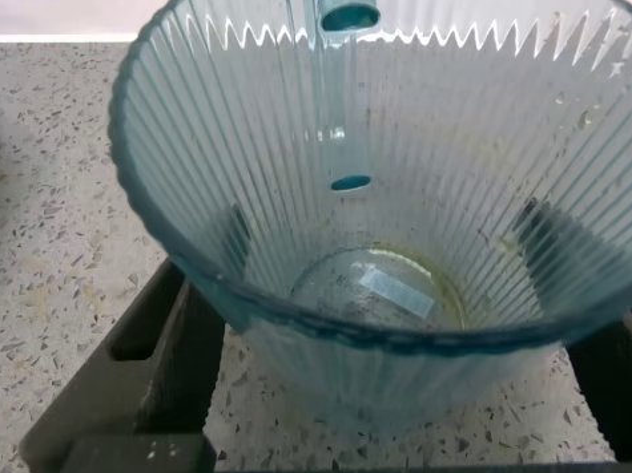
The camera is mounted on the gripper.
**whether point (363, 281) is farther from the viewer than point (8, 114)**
no

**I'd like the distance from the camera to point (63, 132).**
220 mm

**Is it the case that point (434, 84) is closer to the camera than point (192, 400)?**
no

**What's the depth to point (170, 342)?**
79 mm

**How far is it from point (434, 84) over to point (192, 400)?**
99 mm

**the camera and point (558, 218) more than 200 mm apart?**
no

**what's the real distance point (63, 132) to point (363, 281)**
170 mm

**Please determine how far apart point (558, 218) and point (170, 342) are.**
88 mm

